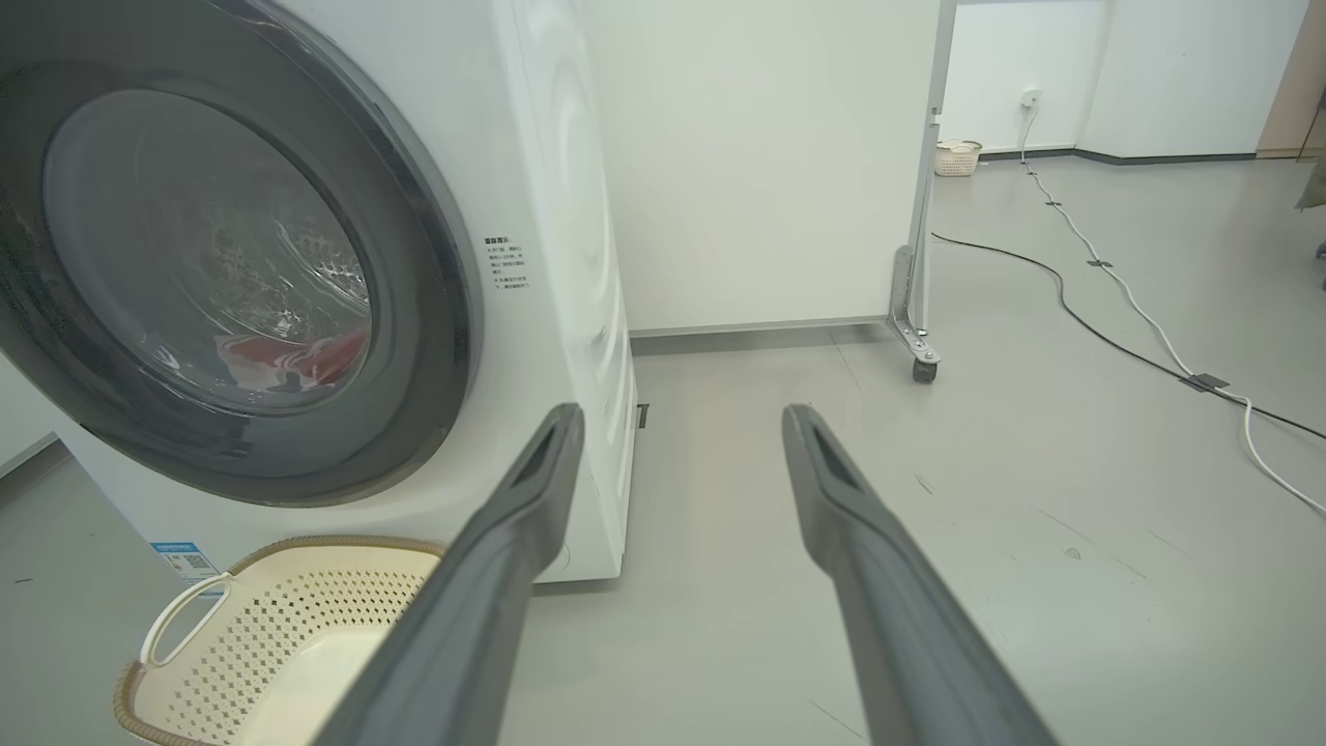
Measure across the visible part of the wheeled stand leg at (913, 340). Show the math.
Physical span ≈ 25.1 cm
Edge pixels: (895, 262), (923, 383)
Span in pixels = √((923 - 895)² + (383 - 262)²) = 124 px
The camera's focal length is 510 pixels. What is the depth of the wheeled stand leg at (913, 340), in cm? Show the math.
Depth = focal length · physical span / span in pixels = 510 · 25.1 / 124 = 103.2 cm
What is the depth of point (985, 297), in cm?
130.1
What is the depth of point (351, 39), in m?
0.345
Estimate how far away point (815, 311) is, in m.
1.073
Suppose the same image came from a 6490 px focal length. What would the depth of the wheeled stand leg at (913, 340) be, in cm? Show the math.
Depth = focal length · physical span / span in pixels = 6490 · 25.1 / 124 = 1313.7 cm
